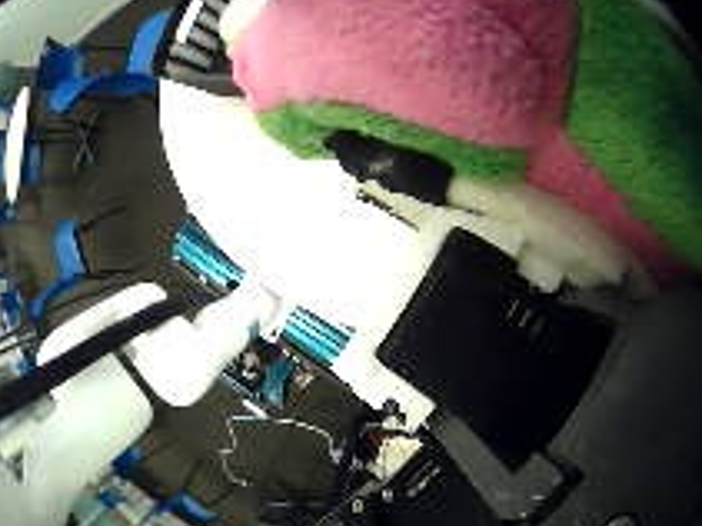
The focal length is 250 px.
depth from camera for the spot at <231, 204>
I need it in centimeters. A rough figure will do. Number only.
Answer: 45
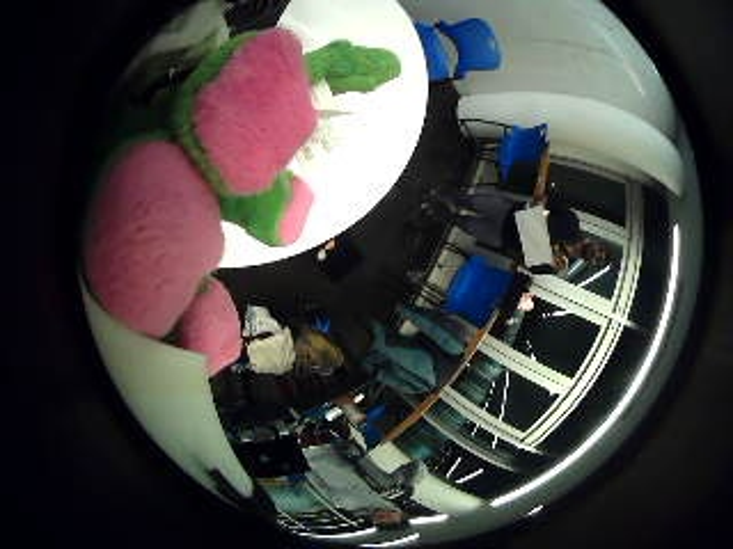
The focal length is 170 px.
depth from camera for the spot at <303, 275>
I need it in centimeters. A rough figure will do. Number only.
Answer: 122
